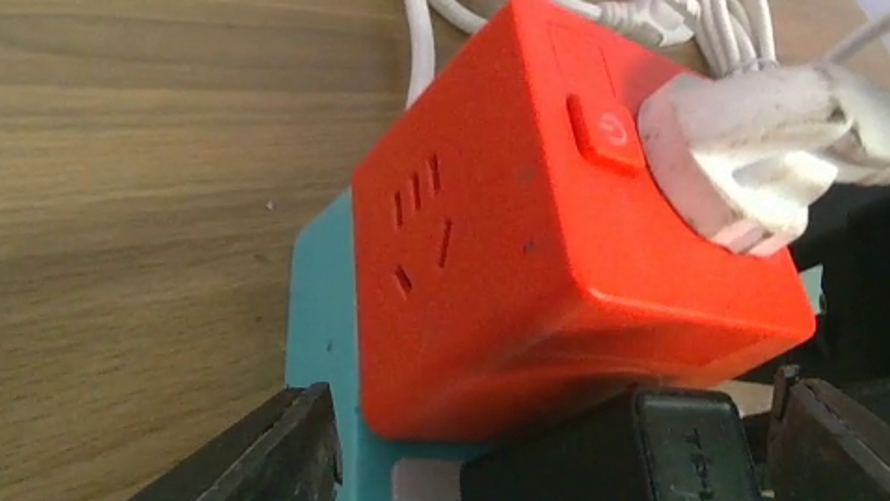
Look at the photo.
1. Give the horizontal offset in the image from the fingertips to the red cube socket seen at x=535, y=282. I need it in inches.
0.1 inches left
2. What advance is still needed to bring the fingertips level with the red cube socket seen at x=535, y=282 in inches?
0.4 inches
